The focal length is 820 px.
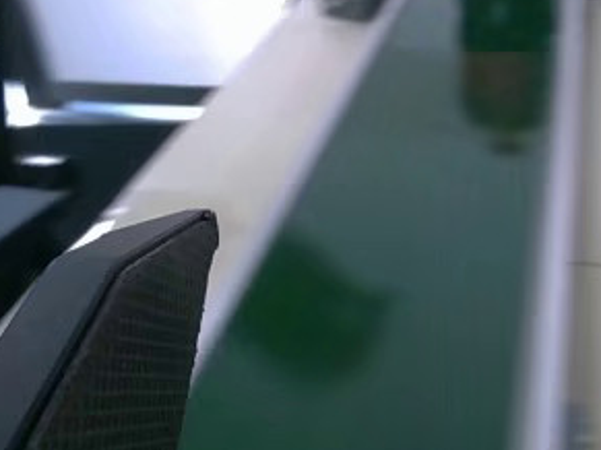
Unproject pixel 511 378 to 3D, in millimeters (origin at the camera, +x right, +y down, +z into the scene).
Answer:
(49, 36, 189)

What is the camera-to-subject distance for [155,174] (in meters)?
0.456

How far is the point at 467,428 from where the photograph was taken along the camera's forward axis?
0.179 m

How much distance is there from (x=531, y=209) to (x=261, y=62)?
34.7 centimetres

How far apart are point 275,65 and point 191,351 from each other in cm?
47.1

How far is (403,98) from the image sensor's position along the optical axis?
1.047 feet

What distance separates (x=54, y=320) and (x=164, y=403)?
18 millimetres

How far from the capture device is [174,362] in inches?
3.59

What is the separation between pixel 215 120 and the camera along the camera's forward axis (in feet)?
1.631

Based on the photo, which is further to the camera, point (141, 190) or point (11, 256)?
point (11, 256)

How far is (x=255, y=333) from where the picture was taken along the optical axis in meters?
0.211

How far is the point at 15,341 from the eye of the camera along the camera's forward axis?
7.2 cm

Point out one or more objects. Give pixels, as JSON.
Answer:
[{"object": "belt", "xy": [397, 296]}]

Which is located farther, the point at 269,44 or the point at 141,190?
the point at 269,44

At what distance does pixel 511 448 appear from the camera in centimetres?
17.3

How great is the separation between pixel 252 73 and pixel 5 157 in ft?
1.046

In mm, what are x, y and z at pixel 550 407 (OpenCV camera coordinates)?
(56, 41, 180)
